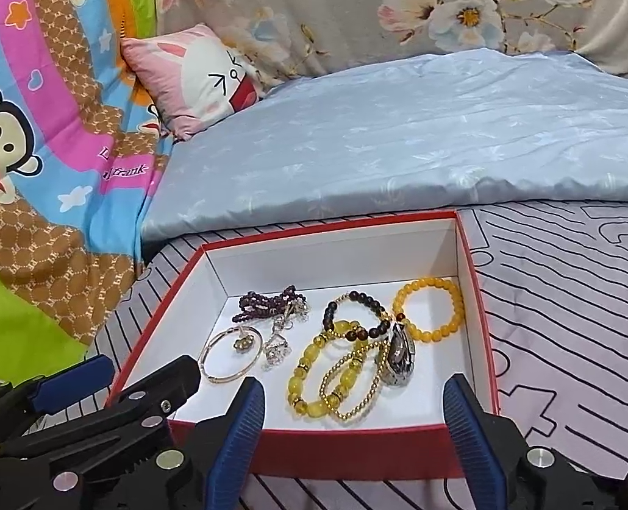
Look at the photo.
Q1. Out of the spot at (624, 109) and the spot at (469, 376), which one is the farther away?
A. the spot at (624, 109) B. the spot at (469, 376)
A1. A

Q2. Checking: how far is the spot at (276, 303) from my camera right now?
A. 32.4 cm B. 59.4 cm
A2. A

Q3. Quick one: depth of the spot at (391, 354)?
A. 24.3 cm B. 44.7 cm
A3. A

Q4. Using depth, how far is the spot at (469, 376) from the spot at (624, 109)?
A. 71.1 cm B. 118.6 cm
A4. A

Q5. Compute the depth of the spot at (327, 391) in camera coordinates.
A. 11.9 cm B. 8.2 cm C. 24.9 cm D. 17.2 cm
A5. C

Q6. Find the depth of the spot at (485, 290).
A. 28.7 cm B. 62.0 cm
A6. A

Q7. Along the viewing direction, how far away is the spot at (596, 423)?
A. 65.3 cm B. 130.2 cm C. 32.7 cm D. 16.4 cm
A7. D

